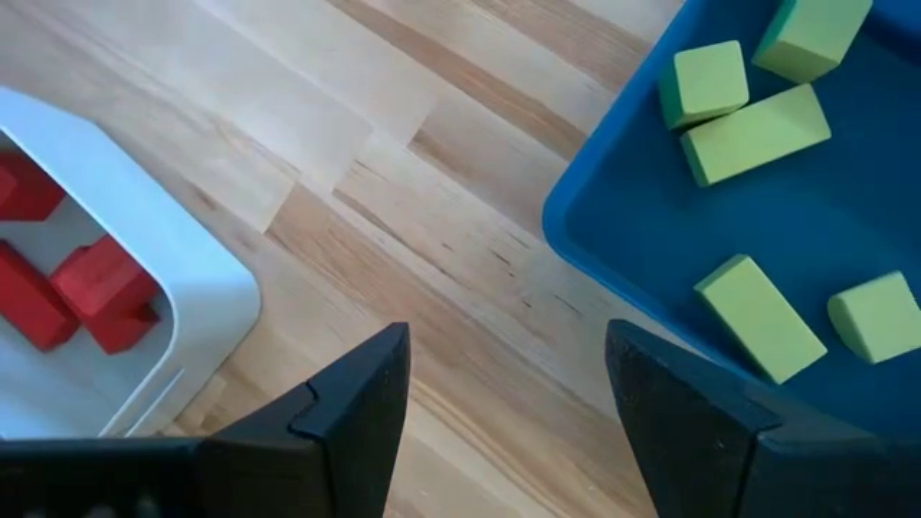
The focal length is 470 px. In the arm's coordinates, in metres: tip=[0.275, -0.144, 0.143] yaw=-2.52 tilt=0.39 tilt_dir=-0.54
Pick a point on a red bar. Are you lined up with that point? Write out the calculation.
Red bar: at (36, 311)
Going straight down, the gripper lands at: (532, 293)
Gap right in the image: about -0.292 m
Gap up in the image: about -0.013 m
Image right, in the arm's axes = (cos(yaw), sin(yaw)) = (cos(-2.52), sin(-2.52)) = (-0.813, -0.582)
Image up, in the arm's axes = (-sin(yaw), cos(yaw)) = (0.582, -0.813)
Move = gap right * image right + gap up * image up = -0.292 * (-0.813, -0.582) + (-0.013) * (0.582, -0.813) = (0.230, 0.181) m
New position = tip + move = (0.275, -0.144) + (0.230, 0.181) = (0.505, 0.037) m
Distance to move = sqrt(0.230^2 + 0.181^2) = 0.293 m
Lined up (within 0.02 m)? 0.293 >= 0.02, so no
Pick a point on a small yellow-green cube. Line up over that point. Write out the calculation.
Small yellow-green cube: at (874, 311)
Going straight down, the gripper lands at: (532, 293)
Gap right in the image: about 0.165 m
Gap up in the image: about -0.005 m
Image right, in the arm's axes = (cos(yaw), sin(yaw)) = (cos(-2.52), sin(-2.52)) = (-0.813, -0.582)
Image up, in the arm's axes = (-sin(yaw), cos(yaw)) = (0.582, -0.813)
Move = gap right * image right + gap up * image up = 0.165 * (-0.813, -0.582) + (-0.005) * (0.582, -0.813) = (-0.137, -0.092) m
New position = tip + move = (0.275, -0.144) + (-0.137, -0.092) = (0.138, -0.236) m
Distance to move = sqrt((-0.137)^2 + (-0.092)^2) = 0.165 m
Lined up before the move (within 0.02 m)? 0.165 >= 0.02, so no
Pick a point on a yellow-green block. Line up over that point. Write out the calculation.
Yellow-green block: at (743, 297)
Going straight down, the gripper lands at: (532, 293)
Gap right in the image: about 0.106 m
Gap up in the image: about 0.002 m
Image right, in the arm's axes = (cos(yaw), sin(yaw)) = (cos(-2.52), sin(-2.52)) = (-0.813, -0.582)
Image up, in the arm's axes = (-sin(yaw), cos(yaw)) = (0.582, -0.813)
Move = gap right * image right + gap up * image up = 0.106 * (-0.813, -0.582) + 0.002 * (0.582, -0.813) = (-0.085, -0.063) m
New position = tip + move = (0.275, -0.144) + (-0.085, -0.063) = (0.190, -0.207) m
Distance to move = sqrt((-0.085)^2 + (-0.063)^2) = 0.106 m
Lined up before the move (within 0.02 m)? 0.106 >= 0.02, so no
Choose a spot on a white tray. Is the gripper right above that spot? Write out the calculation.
White tray: at (78, 393)
Going straight down, the gripper lands at: (532, 293)
Gap right in the image: about -0.280 m
Gap up in the image: about -0.066 m
Image right, in the arm's axes = (cos(yaw), sin(yaw)) = (cos(-2.52), sin(-2.52)) = (-0.813, -0.582)
Image up, in the arm's axes = (-sin(yaw), cos(yaw)) = (0.582, -0.813)
Move = gap right * image right + gap up * image up = -0.280 * (-0.813, -0.582) + (-0.066) * (0.582, -0.813) = (0.189, 0.217) m
New position = tip + move = (0.275, -0.144) + (0.189, 0.217) = (0.464, 0.073) m
Distance to move = sqrt(0.189^2 + 0.217^2) = 0.288 m
Lined up (within 0.02 m)? 0.288 >= 0.02, so no
